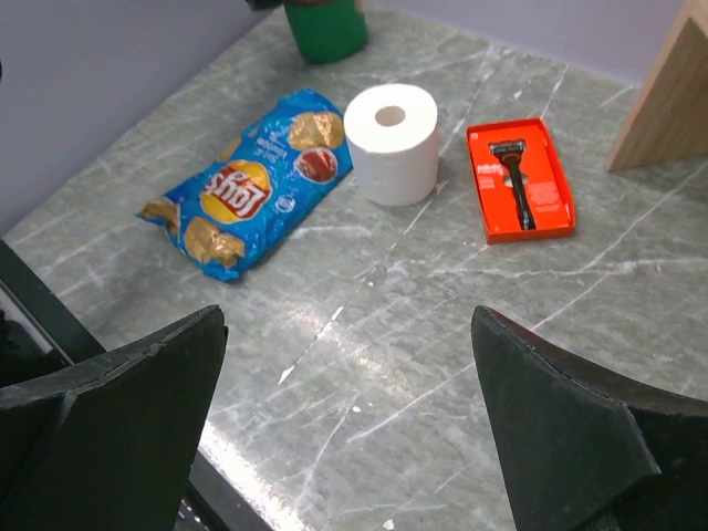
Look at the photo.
To shove the orange box located at x=549, y=196 toward the middle of the image, which side of it do you press on, left or right?
Answer: right
After turning this image 90 degrees to the right, is the orange box located at x=549, y=196 in the top or bottom half?
Answer: bottom
